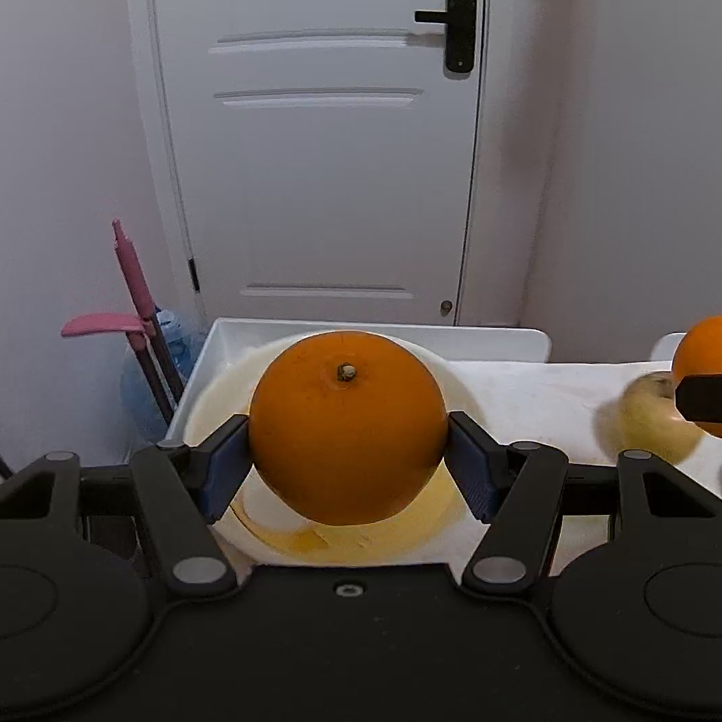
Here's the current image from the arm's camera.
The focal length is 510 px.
1. Find the distance between the small orange at x=347, y=421 and the camera. A rough figure will do.
Close to 0.13 m.
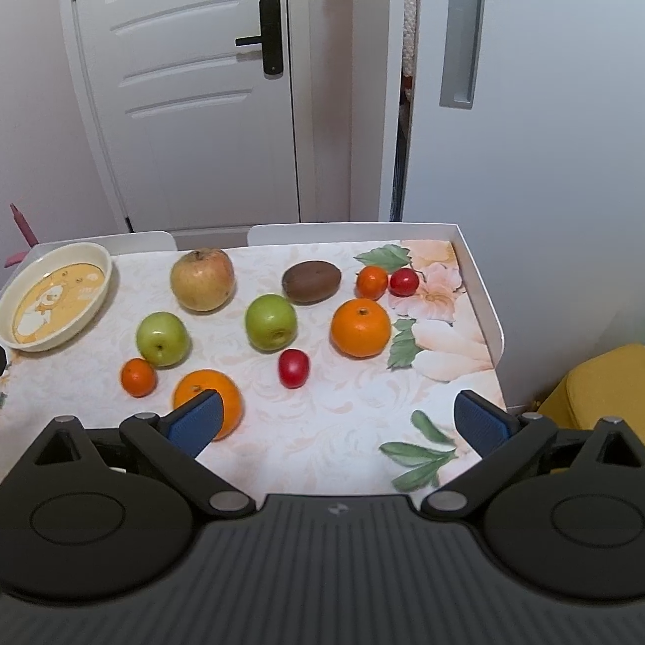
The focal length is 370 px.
2. Find the distance between the kiwi and the camera. A rough figure will do.
Close to 0.40 m.
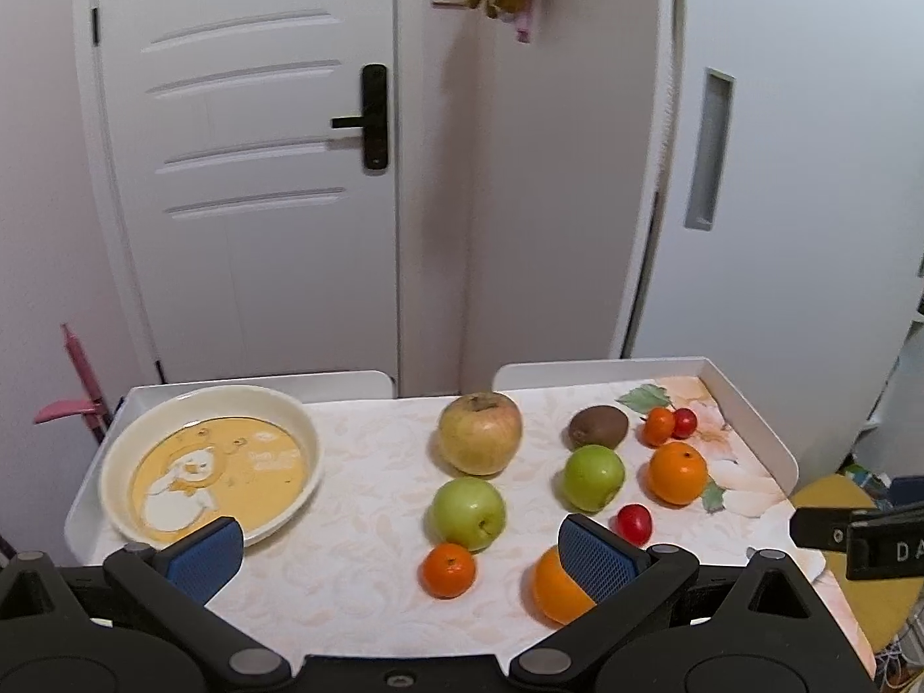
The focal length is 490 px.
3. Find the distance between the green apple at x=467, y=512 and the camera. A rough figure will do.
Close to 0.34 m.
